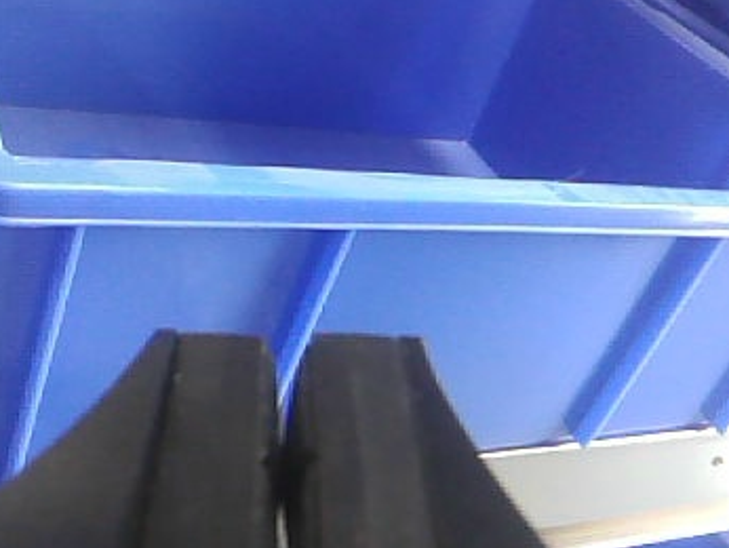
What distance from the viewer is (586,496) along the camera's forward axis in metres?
0.617

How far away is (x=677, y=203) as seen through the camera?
467mm

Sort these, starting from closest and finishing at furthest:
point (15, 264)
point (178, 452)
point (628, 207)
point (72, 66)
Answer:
point (178, 452) < point (15, 264) < point (628, 207) < point (72, 66)

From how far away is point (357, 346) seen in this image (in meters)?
0.110

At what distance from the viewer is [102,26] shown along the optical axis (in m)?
0.624

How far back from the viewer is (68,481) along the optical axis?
3.31 inches

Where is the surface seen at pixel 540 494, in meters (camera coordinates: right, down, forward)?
(0.095, 0.119, 0.595)

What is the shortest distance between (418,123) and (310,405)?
726 mm

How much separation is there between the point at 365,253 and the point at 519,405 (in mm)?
169

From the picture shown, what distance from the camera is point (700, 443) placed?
2.112 feet

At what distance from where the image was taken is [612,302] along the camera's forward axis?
19.53 inches

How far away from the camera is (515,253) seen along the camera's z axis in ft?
1.440

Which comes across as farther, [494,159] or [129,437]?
[494,159]

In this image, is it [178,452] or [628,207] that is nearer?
[178,452]

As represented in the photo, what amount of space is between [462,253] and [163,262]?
12.8 cm

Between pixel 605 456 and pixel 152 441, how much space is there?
0.540 meters

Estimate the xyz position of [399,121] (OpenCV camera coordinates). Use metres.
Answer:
(0.027, -0.118, 0.801)

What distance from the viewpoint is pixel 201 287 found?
0.383 m

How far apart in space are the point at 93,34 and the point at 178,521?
0.594 meters

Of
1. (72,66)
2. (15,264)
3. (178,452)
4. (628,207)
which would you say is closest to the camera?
(178,452)

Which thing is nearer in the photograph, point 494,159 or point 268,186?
point 268,186

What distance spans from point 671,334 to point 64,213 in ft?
1.103

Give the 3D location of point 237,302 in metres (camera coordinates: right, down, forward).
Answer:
(-0.049, 0.011, 0.396)
